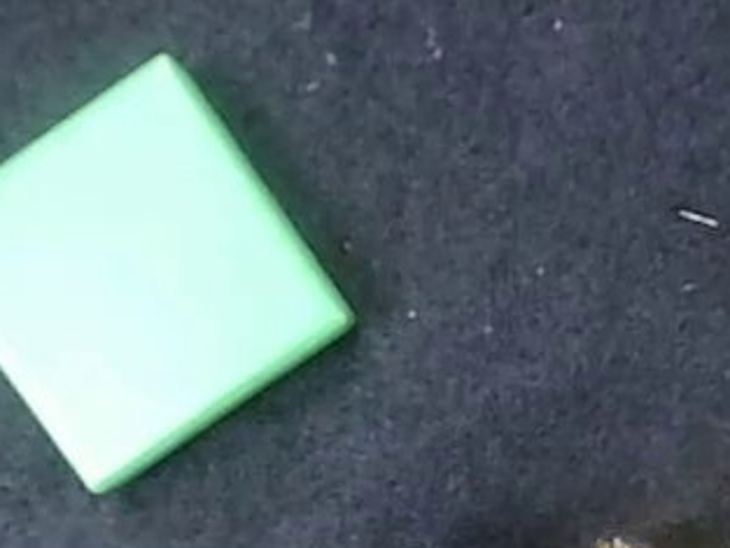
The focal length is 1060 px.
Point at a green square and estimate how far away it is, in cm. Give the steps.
Pixel: (129, 271)
Opposite edges: (35, 140), (226, 414)
Size in the image = √((226 − 35)² + (414 − 140)²) = 334 px
Real size ≈ 3.5 cm
Distance from the camera = focal length × real size ÷ size in the image = 1060 × 3.5 ÷ 334 = 11.1 cm
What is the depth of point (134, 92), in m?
0.112
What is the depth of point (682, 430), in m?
0.129
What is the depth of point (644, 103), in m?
0.125
